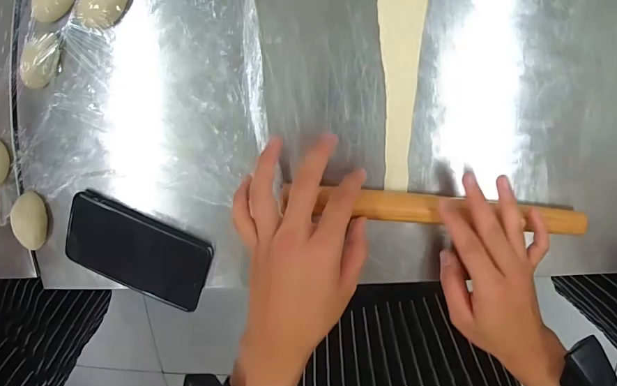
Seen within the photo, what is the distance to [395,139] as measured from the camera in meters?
0.38

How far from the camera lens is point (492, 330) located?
33.6 cm

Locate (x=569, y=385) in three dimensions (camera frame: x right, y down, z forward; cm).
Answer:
(23.4, 17.6, 30.9)

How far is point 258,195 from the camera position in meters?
0.34

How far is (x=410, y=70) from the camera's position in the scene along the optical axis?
1.192 ft

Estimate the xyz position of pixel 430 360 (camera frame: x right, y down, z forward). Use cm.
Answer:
(18.7, 26.5, 62.1)

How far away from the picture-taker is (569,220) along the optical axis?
1.182 ft

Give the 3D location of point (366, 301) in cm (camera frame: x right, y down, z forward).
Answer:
(11.1, 21.0, 80.8)

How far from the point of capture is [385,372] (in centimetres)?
62.1

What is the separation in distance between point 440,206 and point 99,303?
0.88m

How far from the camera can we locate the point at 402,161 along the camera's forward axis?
385mm

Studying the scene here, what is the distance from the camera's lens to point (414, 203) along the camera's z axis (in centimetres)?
37.0

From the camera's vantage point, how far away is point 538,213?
1.174 ft
